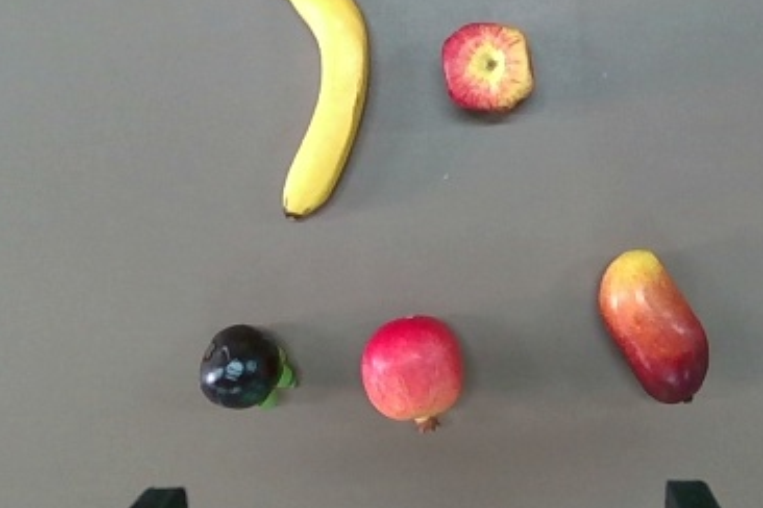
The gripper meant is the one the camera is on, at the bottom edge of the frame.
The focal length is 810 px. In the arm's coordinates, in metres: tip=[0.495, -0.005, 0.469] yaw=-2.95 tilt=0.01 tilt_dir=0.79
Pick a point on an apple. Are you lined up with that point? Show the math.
Apple: pixel (484, 55)
Spot straight below the gripper: (476, 221)
Gap right in the image ≈ 0.010 m
Gap up in the image ≈ 0.124 m
Image right, in the arm's axes = (cos(yaw), sin(yaw)) = (cos(-2.95), sin(-2.95)) = (-0.982, -0.190)
Image up, in the arm's axes = (-sin(yaw), cos(yaw)) = (0.190, -0.982)
Move = gap right × image right + gap up × image up = 0.010 × (-0.982, -0.190) + 0.124 × (0.190, -0.982) = (0.014, -0.124) m
Goal = tip + move = (0.495, -0.005) + (0.014, -0.124) = (0.509, -0.129) m
Length of the move = √(0.014² + (-0.124)²) = 0.125 m
Lined up (within 0.02 m)? 0.125 ≥ 0.02, so no
